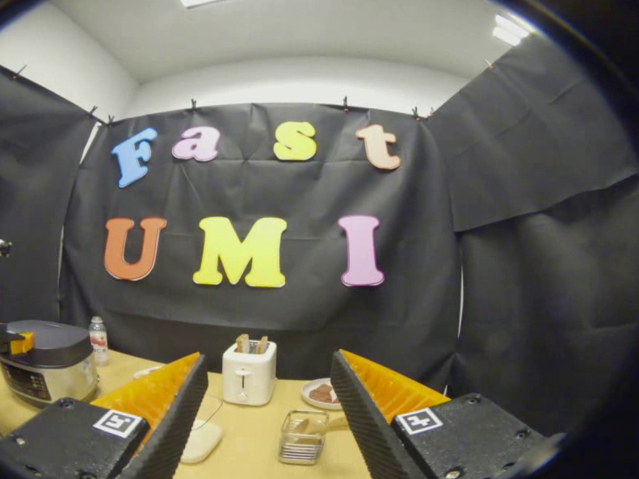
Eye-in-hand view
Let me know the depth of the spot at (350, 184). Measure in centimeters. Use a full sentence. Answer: The distance between the lens and the spot at (350, 184) is 111.6 cm.
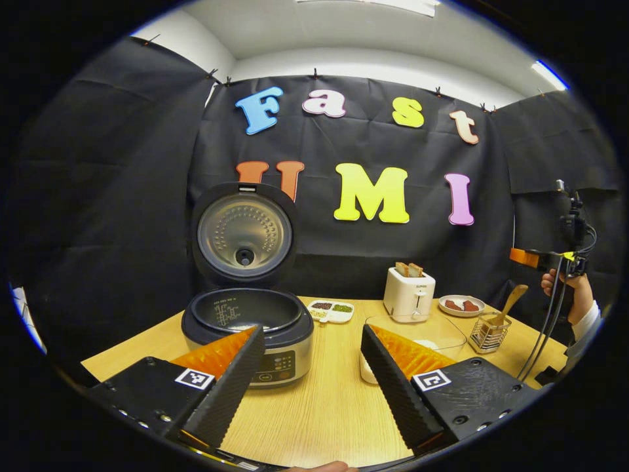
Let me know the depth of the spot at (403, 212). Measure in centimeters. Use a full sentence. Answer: The distance between the lens and the spot at (403, 212) is 90.4 cm.
